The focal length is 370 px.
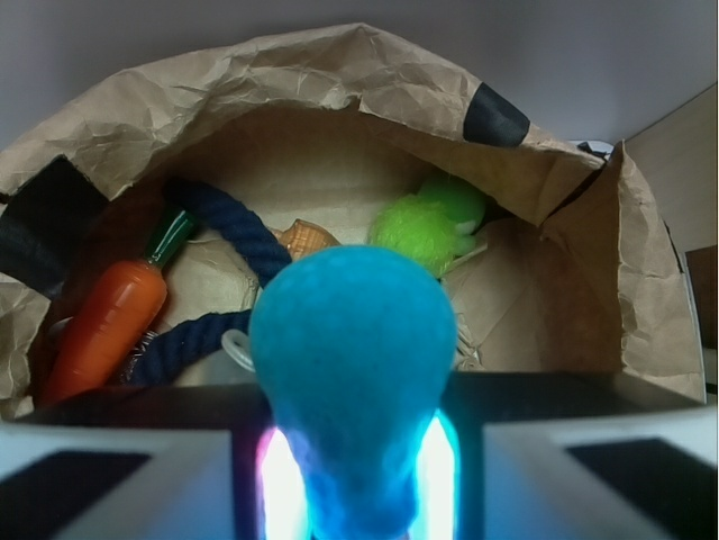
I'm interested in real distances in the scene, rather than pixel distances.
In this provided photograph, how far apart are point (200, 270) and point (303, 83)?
110 millimetres

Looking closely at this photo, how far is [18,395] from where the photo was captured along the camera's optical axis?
0.108 metres

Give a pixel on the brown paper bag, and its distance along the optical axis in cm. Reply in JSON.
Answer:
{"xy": [337, 68], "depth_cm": 12.9}

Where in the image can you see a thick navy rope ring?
(231, 231)

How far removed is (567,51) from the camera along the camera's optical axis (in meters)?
0.155

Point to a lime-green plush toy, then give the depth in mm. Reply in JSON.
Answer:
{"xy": [433, 226], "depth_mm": 183}

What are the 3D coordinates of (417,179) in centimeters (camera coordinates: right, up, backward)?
(4.0, 5.1, -19.7)

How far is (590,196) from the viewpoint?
4.72 inches

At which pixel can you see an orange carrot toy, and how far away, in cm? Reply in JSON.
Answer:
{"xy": [107, 326], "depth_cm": 15.9}

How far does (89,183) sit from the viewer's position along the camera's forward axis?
0.372 ft

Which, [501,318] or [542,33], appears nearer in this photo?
[542,33]

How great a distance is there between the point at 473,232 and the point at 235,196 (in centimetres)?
12.4

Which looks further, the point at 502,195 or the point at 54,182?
the point at 502,195

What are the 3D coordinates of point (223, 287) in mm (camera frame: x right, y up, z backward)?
(-62, -6, -194)

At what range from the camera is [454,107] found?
121mm

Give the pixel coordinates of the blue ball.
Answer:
(354,348)

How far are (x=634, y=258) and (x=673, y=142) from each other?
158 millimetres

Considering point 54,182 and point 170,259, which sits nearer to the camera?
point 54,182

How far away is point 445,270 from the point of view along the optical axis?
192mm

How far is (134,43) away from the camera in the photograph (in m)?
0.124

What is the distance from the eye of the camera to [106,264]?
0.593 ft

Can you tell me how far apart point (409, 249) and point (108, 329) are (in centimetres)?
14.3
